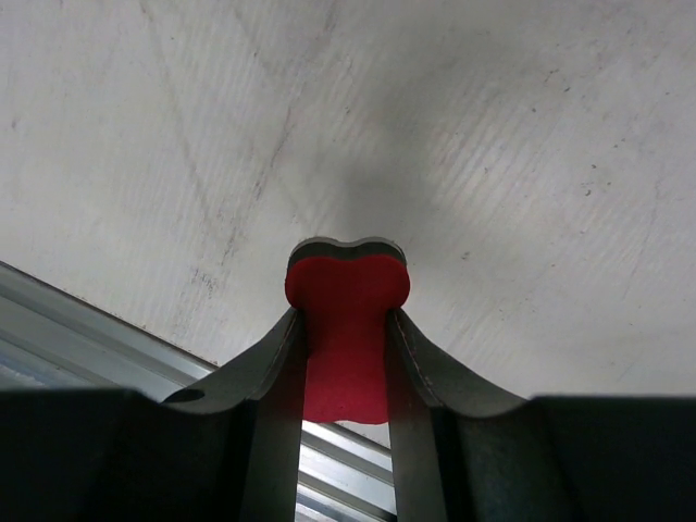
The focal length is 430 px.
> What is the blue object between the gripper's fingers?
The object between the fingers is red with a dark edge, not blue.
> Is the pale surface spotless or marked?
Marked with smudges and specks
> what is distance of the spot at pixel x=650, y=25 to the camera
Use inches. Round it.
7
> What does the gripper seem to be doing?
Holding an object against or above a marked pale surface, possibly to wipe it
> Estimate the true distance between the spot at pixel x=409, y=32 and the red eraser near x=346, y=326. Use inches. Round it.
5
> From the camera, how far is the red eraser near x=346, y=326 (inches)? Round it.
6
